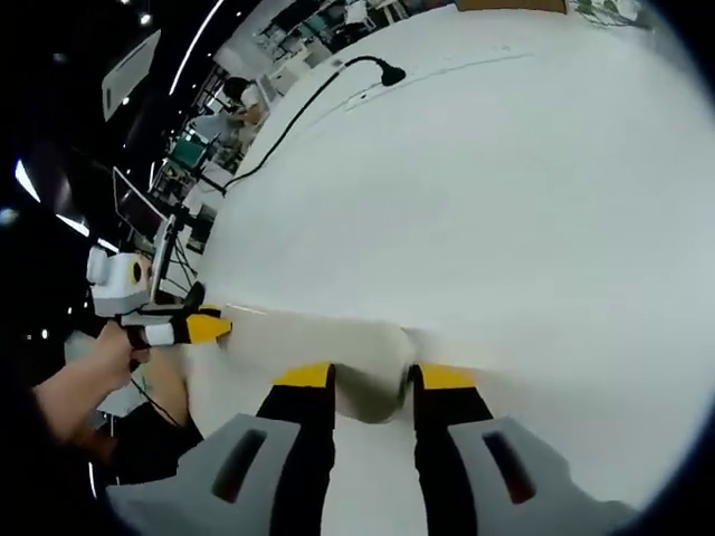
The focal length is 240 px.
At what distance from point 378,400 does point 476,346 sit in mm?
59

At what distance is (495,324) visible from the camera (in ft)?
0.365

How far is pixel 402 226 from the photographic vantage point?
0.171m

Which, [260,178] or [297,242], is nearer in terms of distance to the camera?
[297,242]

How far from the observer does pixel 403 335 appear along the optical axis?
0.368 feet

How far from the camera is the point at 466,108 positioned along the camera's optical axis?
17.7 cm

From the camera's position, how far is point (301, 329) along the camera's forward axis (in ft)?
0.489

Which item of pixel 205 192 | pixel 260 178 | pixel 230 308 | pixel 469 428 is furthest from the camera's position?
pixel 205 192

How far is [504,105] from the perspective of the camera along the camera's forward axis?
0.153m

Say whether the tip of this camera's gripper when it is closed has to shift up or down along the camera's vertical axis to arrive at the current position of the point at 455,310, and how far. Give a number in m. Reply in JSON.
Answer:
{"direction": "up", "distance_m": 0.026}

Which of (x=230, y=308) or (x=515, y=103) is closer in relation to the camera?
(x=515, y=103)

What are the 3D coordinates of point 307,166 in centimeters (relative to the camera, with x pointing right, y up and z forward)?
(-8.5, 12.7, 29.7)

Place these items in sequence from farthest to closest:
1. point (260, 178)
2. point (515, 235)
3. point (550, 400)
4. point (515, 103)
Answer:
1. point (260, 178)
2. point (515, 103)
3. point (515, 235)
4. point (550, 400)

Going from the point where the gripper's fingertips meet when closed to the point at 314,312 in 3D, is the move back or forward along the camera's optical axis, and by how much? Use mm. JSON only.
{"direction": "forward", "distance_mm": 62}

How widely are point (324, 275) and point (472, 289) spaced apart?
4.80 inches

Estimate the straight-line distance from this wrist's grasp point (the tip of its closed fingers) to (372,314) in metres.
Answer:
0.037

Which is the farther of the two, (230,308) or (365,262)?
(230,308)

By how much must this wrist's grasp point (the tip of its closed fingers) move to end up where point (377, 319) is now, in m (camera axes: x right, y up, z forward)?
(-0.007, 0.015, 0.027)

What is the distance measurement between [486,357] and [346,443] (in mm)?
113

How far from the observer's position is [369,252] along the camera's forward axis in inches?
7.07

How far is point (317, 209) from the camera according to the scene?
24.1cm

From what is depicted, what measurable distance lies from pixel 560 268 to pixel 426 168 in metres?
0.127

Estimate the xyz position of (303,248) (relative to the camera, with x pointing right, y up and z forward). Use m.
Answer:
(-0.067, 0.012, 0.231)

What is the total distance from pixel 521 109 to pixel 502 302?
0.167 m

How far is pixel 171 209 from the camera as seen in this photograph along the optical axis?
0.507 meters

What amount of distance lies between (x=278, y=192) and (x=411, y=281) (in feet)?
0.859

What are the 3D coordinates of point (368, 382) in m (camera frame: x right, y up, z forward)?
(-0.001, -0.061, 0.107)
